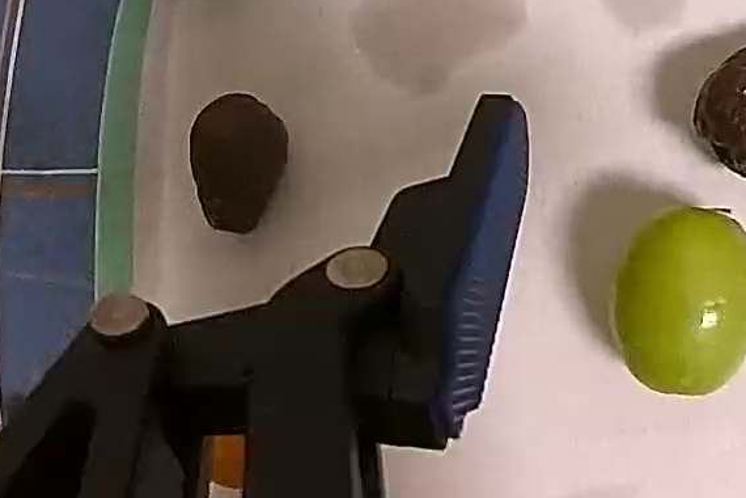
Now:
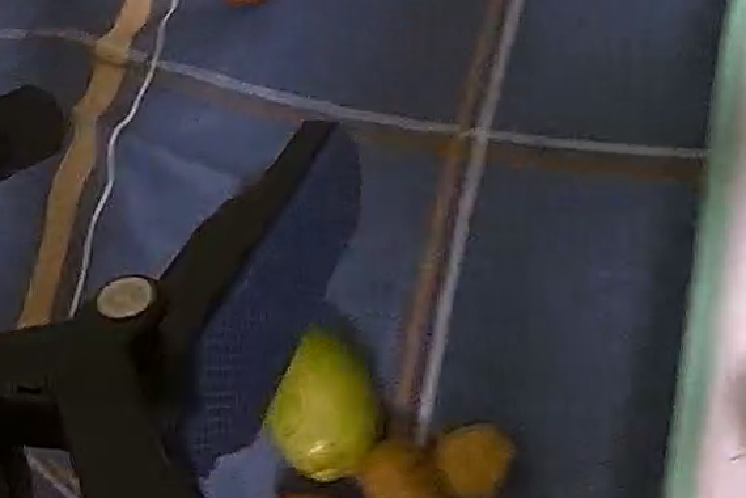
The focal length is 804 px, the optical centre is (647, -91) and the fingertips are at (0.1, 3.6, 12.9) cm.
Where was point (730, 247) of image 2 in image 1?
[139, 250]
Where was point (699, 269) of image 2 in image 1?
[97, 275]
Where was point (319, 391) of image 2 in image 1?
out of view
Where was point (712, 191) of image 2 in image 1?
[101, 207]
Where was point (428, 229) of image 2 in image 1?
out of view
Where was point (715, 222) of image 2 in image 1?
[107, 233]
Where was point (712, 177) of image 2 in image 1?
[100, 195]
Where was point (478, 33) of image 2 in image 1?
out of view
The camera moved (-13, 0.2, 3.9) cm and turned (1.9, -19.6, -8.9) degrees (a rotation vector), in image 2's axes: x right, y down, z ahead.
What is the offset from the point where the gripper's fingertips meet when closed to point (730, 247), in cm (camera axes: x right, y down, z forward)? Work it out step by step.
Match in image 1: (139, 250)
Lens distortion: too large to triangulate
Estimated depth ≈ 21.8 cm
Right of the camera ≈ 2.4 cm
Down from the camera ≈ 9.8 cm
From the fingertips = (right, down, depth) − fingertips = (2.4, 9.8, 21.8) − (0.1, 3.6, 12.9) = (2.3, 6.2, 8.9) cm
Between the fingers? no
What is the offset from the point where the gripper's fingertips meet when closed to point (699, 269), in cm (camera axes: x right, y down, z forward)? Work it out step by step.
Match in image 1: (97, 275)
Lens distortion: too large to triangulate
Estimated depth ≈ 19.9 cm
Right of the camera ≈ 1.4 cm
Down from the camera ≈ 9.6 cm
From the fingertips = (right, down, depth) − fingertips = (1.4, 9.6, 19.9) − (0.1, 3.6, 12.9) = (1.3, 6.0, 7.0) cm
Between the fingers? no
